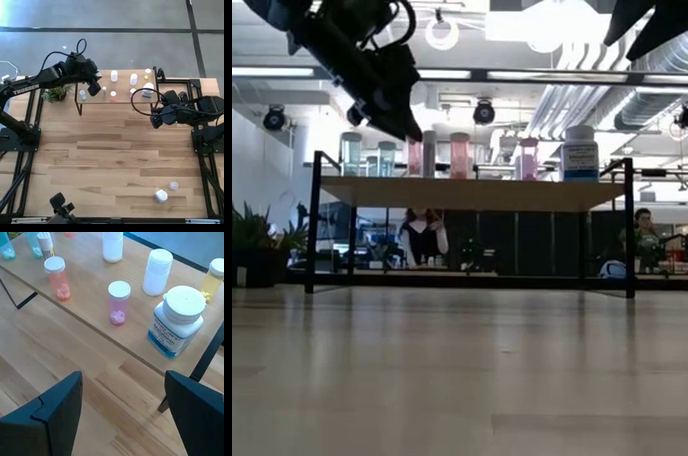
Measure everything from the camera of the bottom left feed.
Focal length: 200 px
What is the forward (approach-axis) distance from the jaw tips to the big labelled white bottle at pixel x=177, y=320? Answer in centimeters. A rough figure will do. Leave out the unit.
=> 10
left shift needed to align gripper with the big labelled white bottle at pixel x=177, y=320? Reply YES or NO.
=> NO
